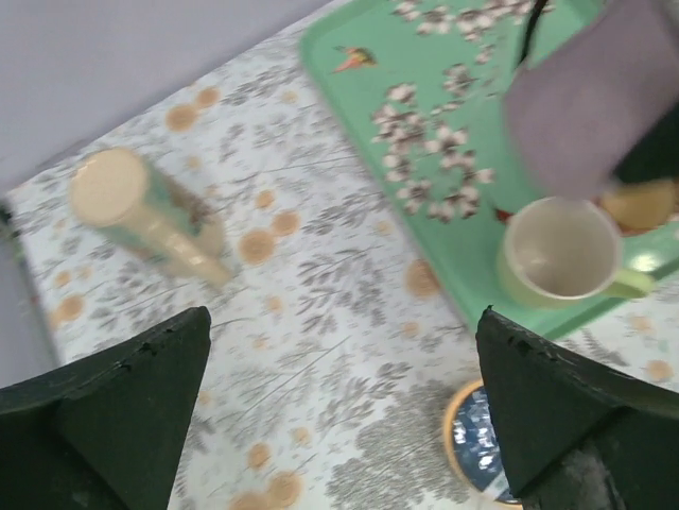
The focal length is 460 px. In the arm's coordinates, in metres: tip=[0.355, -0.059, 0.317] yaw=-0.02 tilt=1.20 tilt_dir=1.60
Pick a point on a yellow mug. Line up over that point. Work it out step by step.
Yellow mug: pixel (560, 268)
Where the gripper would land: (390, 380)
Error right in the image ≈ 0.164 m
Error up in the image ≈ 0.097 m
Image right, in the arm's axes = (cos(yaw), sin(yaw)) = (cos(-0.02), sin(-0.02)) = (1.000, -0.020)
Image up, in the arm's axes = (-sin(yaw), cos(yaw)) = (0.020, 1.000)
Move = error right · image right + error up · image up = 0.164 · (1.000, -0.020) + 0.097 · (0.020, 1.000) = (0.166, 0.094) m
Target = tip + move = (0.355, -0.059) + (0.166, 0.094) = (0.521, 0.035) m
Length of the move = √(0.166² + 0.094²) = 0.191 m
Lined up already (within 0.02 m)? 0.191 ≥ 0.02, so no
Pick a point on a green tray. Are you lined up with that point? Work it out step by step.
Green tray: pixel (388, 71)
Where the gripper would land: (390, 380)
Error right in the image ≈ 0.011 m
Error up in the image ≈ 0.344 m
Image right, in the arm's axes = (cos(yaw), sin(yaw)) = (cos(-0.02), sin(-0.02)) = (1.000, -0.020)
Image up, in the arm's axes = (-sin(yaw), cos(yaw)) = (0.020, 1.000)
Move = error right · image right + error up · image up = 0.011 · (1.000, -0.020) + 0.344 · (0.020, 1.000) = (0.018, 0.344) m
Target = tip + move = (0.355, -0.059) + (0.018, 0.344) = (0.373, 0.285) m
Length of the move = √(0.018² + 0.344²) = 0.344 m
Lined up (within 0.02 m)? 0.344 ≥ 0.02, so no
